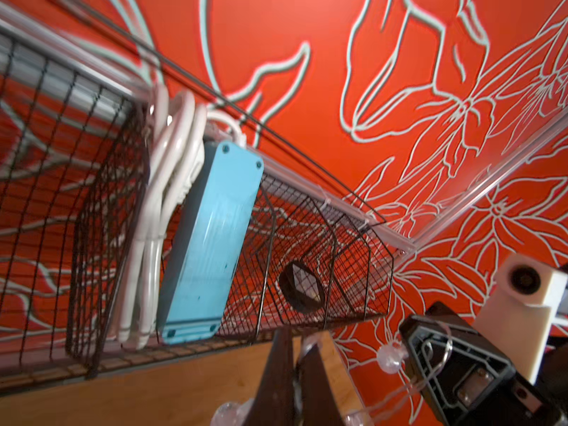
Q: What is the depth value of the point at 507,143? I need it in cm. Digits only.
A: 58.0
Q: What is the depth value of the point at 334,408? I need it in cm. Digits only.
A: 6.2
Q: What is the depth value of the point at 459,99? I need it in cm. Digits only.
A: 38.0
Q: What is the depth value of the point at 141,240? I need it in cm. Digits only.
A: 16.1
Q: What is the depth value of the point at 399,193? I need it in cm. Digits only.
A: 52.2
